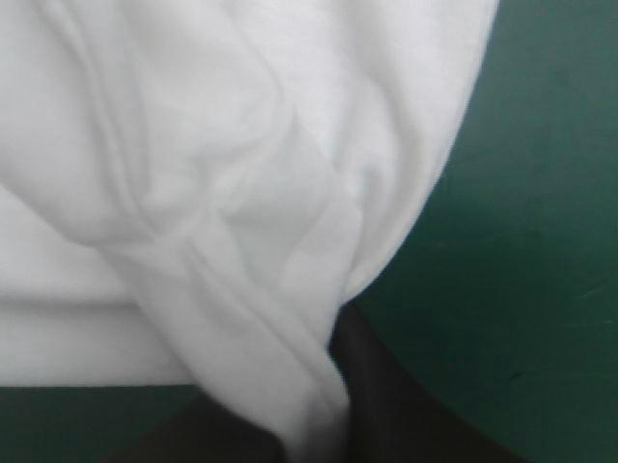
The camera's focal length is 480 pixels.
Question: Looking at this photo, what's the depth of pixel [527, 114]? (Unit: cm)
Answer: 10 centimeters.

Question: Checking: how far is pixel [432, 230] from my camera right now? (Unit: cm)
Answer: 11 centimeters.

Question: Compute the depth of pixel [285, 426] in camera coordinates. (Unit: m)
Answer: 0.08 meters.

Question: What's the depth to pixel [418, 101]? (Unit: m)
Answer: 0.10 meters.

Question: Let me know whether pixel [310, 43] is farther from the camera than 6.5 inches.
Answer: No.

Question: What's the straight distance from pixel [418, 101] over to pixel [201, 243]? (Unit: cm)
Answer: 5 centimeters.

